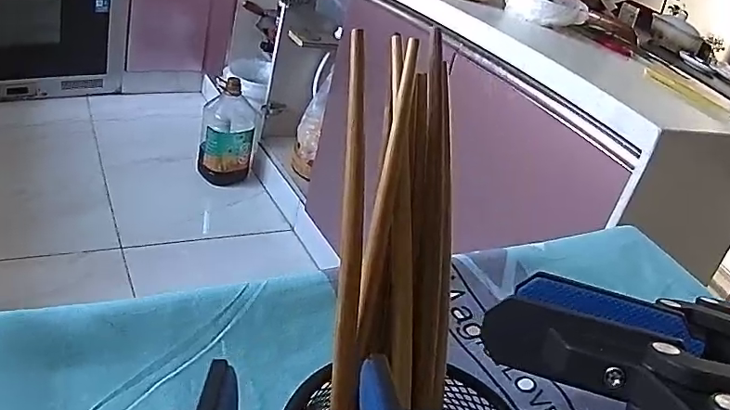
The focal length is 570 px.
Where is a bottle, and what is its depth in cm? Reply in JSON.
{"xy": [227, 142], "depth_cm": 172.2}
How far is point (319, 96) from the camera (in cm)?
160.1
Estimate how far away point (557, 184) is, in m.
0.74
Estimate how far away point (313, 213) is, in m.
1.49
